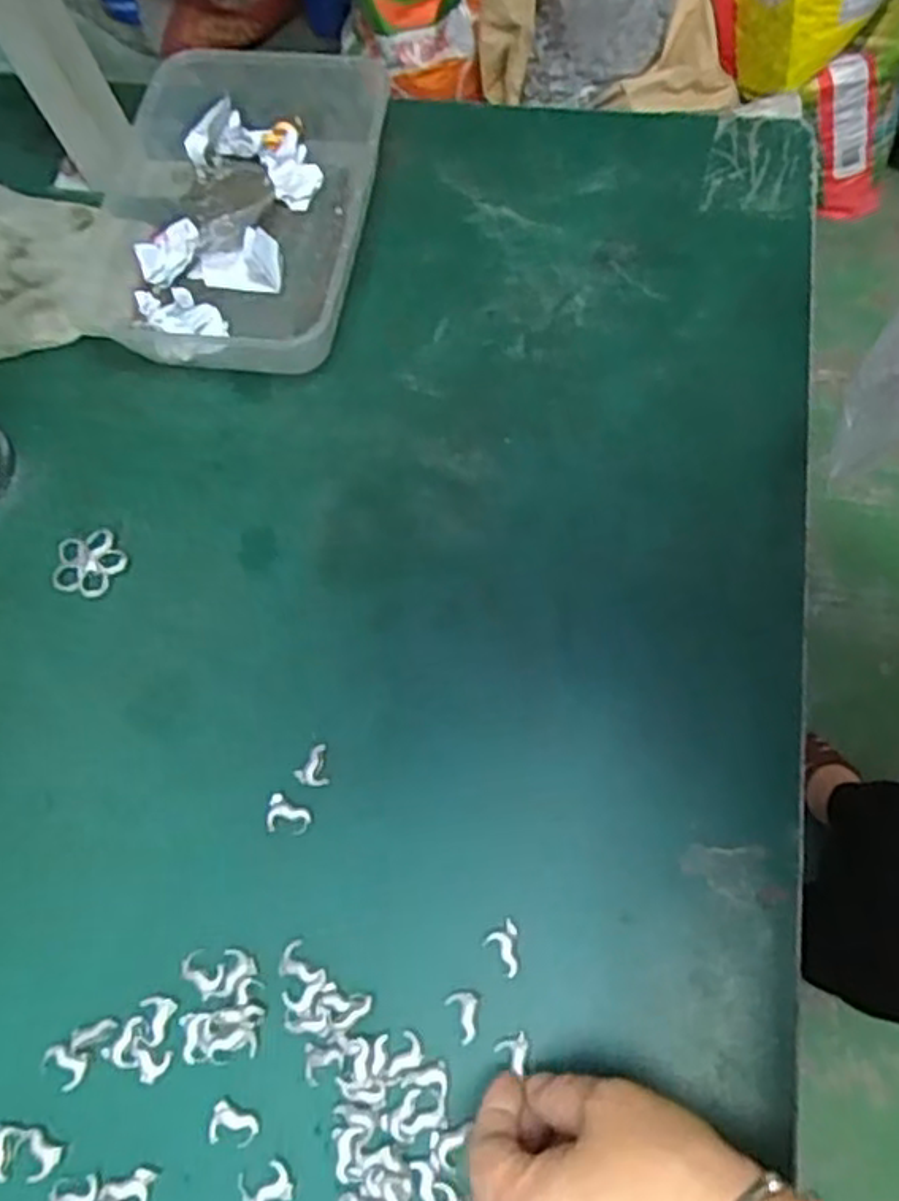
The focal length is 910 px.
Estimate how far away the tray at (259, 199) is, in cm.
56.4
